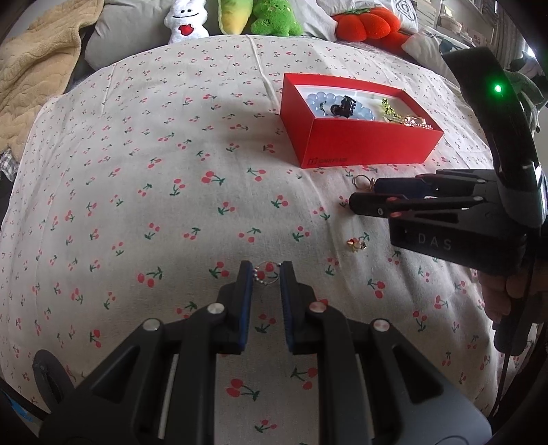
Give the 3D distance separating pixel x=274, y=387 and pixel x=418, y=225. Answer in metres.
About 0.114 meters, straight-line.
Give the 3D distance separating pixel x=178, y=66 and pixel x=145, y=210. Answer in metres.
About 0.301 meters, straight-line.
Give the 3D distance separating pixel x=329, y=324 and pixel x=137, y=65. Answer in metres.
About 0.482 meters, straight-line.
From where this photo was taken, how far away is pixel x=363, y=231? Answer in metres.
Pixel x=363, y=231 sits about 0.152 meters away.
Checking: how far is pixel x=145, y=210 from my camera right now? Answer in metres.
I'd estimate 0.147 meters.
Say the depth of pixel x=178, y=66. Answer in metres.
Maybe 0.283 meters.
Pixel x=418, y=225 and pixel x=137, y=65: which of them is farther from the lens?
Pixel x=137, y=65 is deeper.
